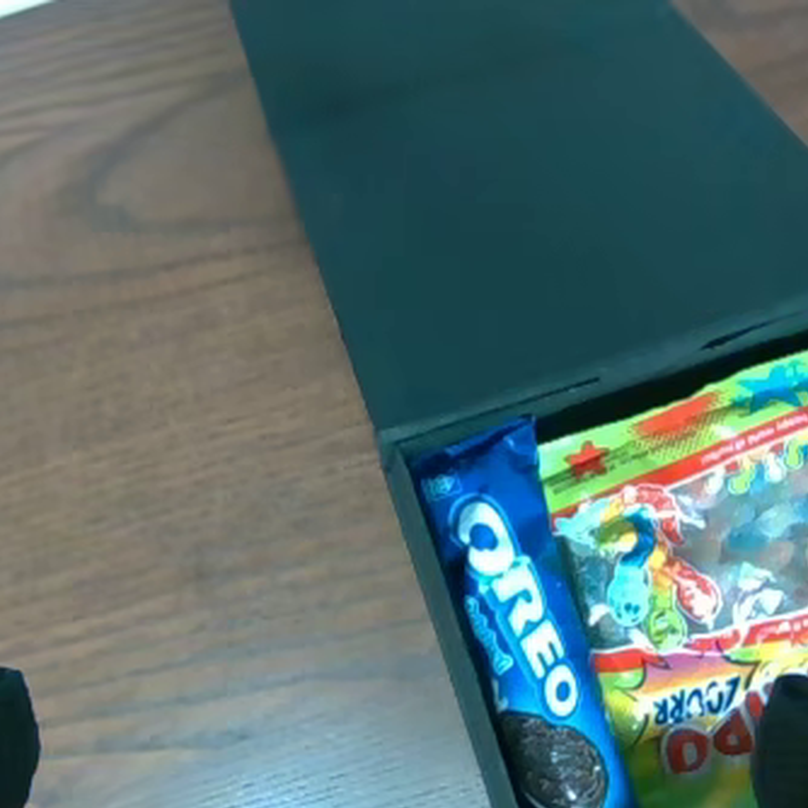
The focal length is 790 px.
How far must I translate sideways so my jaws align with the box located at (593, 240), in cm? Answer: 7.9 centimeters to the right
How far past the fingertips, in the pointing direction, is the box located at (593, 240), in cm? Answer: 23.1 centimeters
